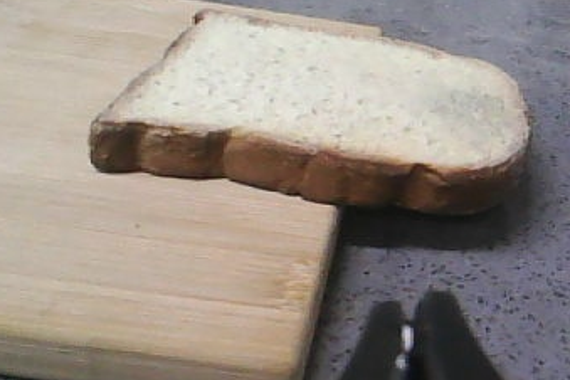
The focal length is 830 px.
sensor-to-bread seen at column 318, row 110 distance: 28 centimeters
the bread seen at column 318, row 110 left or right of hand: Left
